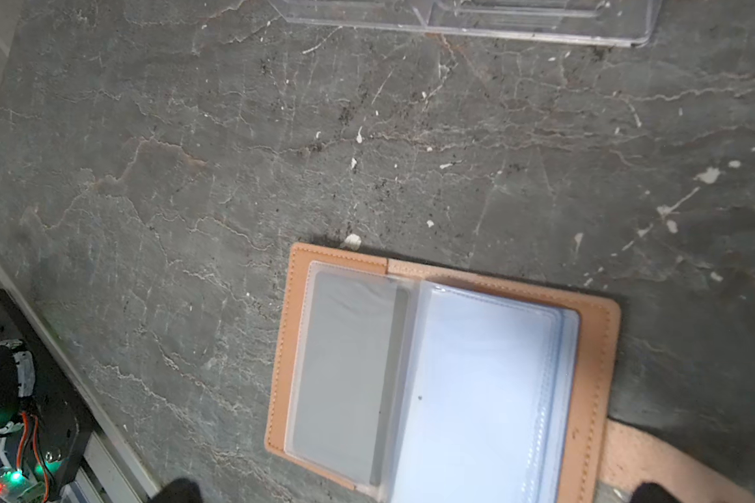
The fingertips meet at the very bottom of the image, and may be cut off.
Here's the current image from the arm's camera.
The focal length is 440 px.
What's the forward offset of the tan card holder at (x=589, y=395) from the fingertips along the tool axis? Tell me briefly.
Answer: About 0.060 meters, forward only.
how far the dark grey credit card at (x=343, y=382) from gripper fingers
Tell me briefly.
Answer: 0.121 meters, roughly.
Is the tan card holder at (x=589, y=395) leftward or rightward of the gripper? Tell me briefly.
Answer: Right, judging by the image.
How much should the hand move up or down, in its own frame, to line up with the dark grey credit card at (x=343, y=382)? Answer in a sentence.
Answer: The gripper should go 0.060 meters down.
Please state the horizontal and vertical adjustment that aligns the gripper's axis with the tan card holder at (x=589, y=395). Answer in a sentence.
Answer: Move 0.065 meters right and 0.030 meters down.
